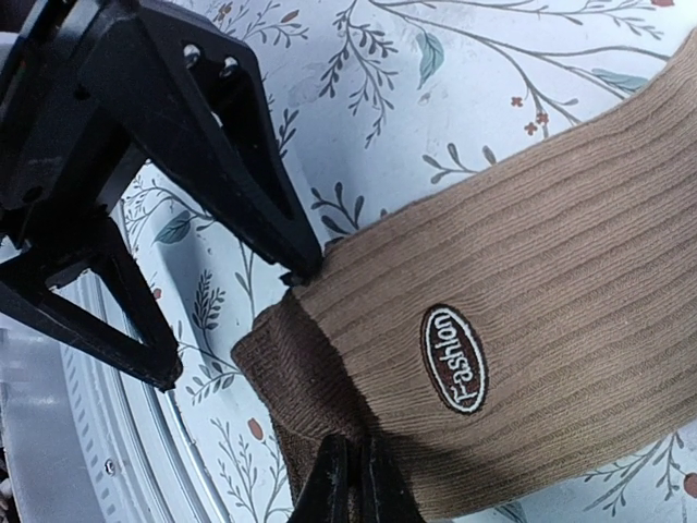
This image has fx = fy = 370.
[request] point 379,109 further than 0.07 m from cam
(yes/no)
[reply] Yes
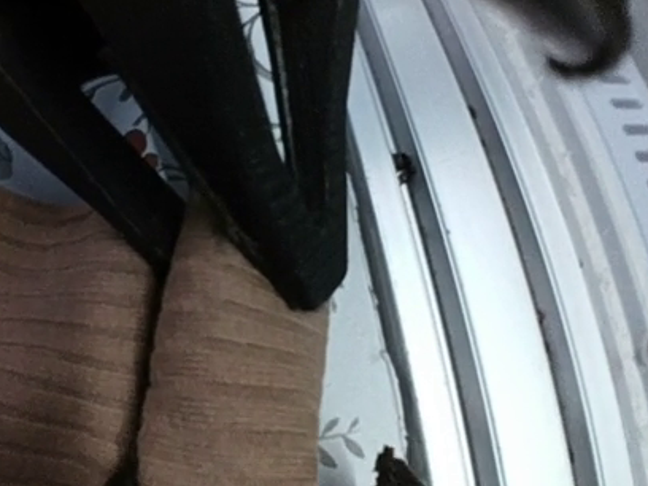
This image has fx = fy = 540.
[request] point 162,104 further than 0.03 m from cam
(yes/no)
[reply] Yes
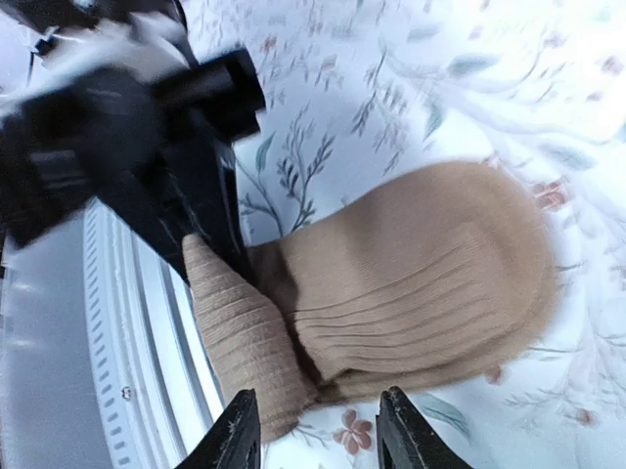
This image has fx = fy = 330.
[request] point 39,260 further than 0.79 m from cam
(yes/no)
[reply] No
